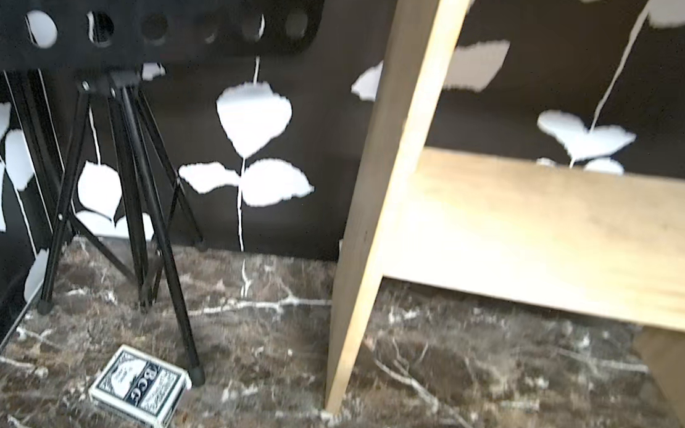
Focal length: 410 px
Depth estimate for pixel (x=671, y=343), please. It's roughly 23.4 inches from the lens.
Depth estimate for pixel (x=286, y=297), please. It's roughly 22.8 inches from the lens.
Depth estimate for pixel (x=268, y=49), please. It's roughly 14.8 inches from the lens.
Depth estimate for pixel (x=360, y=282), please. It's roughly 14.3 inches from the lens.
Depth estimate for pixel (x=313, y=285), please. It's roughly 23.9 inches from the lens.
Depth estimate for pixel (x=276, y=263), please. It's roughly 24.8 inches from the lens.
